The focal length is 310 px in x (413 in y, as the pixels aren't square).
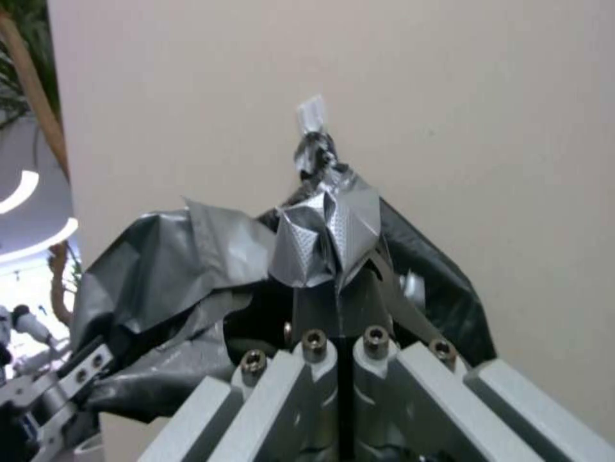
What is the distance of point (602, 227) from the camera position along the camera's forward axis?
0.378 metres

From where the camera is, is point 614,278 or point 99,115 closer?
point 614,278

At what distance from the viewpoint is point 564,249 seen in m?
0.390

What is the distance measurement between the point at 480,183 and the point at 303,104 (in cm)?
28.2

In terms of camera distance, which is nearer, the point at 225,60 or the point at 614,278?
the point at 614,278

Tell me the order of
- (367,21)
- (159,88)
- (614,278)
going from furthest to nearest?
1. (159,88)
2. (367,21)
3. (614,278)

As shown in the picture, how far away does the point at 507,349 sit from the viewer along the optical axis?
1.341ft

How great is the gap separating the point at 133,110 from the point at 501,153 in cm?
68.5

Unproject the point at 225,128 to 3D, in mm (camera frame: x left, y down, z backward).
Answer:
(149, -145, -569)

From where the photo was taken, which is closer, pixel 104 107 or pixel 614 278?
pixel 614 278

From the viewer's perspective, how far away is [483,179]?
42.3 centimetres

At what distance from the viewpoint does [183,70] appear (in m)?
0.613

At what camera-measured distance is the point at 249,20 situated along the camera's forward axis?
564 millimetres

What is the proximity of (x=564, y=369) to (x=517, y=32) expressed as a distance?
0.335 metres

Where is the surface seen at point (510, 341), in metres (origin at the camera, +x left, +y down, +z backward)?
(-0.269, 0.107, -0.407)

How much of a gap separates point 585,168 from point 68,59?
3.321ft

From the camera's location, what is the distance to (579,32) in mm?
390

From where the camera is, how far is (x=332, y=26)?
503 mm

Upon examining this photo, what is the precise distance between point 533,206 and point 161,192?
619 millimetres

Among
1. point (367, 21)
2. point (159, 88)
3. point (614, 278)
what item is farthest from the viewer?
point (159, 88)

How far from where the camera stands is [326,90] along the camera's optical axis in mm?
503

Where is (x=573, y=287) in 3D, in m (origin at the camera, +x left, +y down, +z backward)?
(-0.334, 0.050, -0.386)

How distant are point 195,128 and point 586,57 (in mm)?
603
